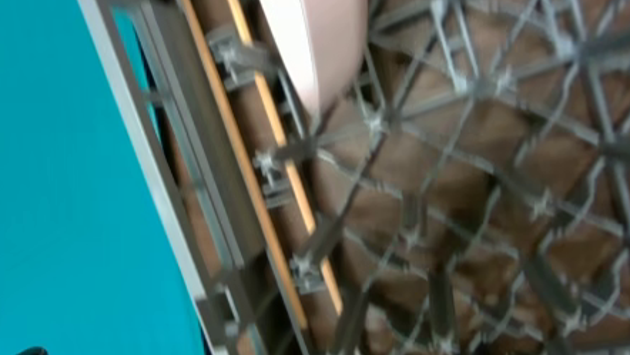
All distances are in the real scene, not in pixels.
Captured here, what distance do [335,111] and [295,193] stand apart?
0.190 ft

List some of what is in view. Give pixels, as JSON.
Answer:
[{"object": "plate", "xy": [314, 22]}]

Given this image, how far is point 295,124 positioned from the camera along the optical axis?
0.30 meters

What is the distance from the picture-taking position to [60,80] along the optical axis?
338 mm

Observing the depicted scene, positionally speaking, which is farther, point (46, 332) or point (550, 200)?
point (46, 332)

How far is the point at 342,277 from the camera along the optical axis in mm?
313

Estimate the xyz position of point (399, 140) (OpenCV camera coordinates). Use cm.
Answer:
(5.1, -2.2, 29.2)

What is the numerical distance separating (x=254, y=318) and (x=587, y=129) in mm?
212

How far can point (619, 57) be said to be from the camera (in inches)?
9.89

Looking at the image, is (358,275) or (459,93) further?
(358,275)

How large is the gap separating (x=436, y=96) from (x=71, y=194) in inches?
11.07

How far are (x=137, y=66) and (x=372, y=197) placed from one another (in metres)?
0.18

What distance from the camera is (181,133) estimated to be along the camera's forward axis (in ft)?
0.84

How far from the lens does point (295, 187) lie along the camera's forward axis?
0.932 feet

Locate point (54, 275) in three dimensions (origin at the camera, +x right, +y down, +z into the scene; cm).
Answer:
(-22.2, 8.4, 37.1)

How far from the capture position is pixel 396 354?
1.011 feet

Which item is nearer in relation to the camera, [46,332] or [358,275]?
[358,275]

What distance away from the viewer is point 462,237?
0.954 feet
